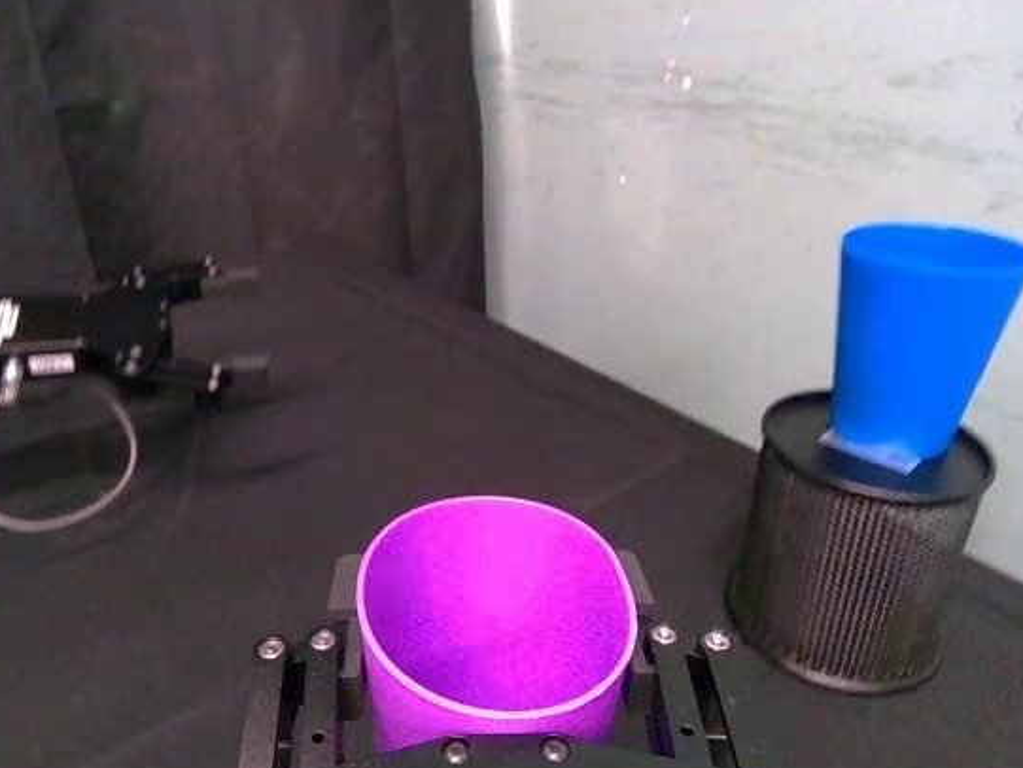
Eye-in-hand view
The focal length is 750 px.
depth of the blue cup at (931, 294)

257 millimeters from the camera.

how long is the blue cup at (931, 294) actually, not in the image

Roughly 95 millimeters at its longest.

